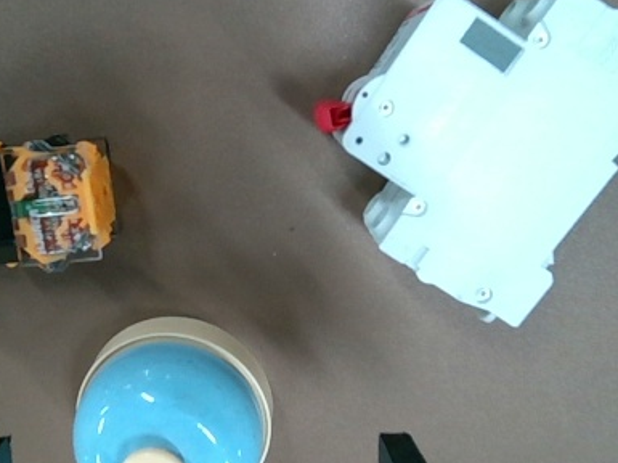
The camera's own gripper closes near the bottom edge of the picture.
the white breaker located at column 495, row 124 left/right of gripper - right
